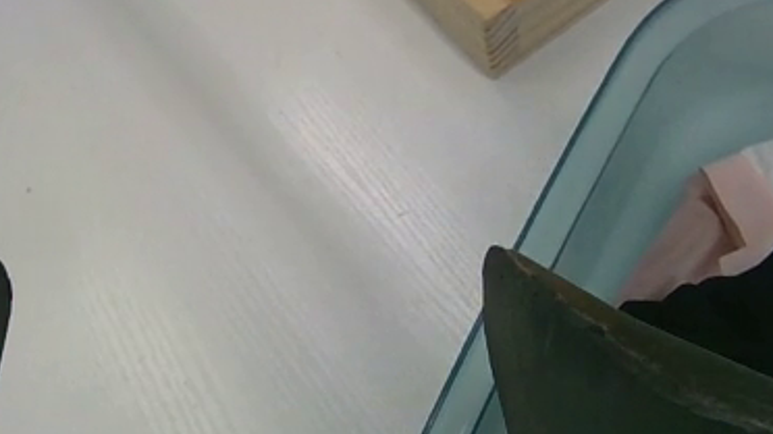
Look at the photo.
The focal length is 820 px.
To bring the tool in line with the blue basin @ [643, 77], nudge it right.
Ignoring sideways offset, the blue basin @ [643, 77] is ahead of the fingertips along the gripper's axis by 124 millimetres.
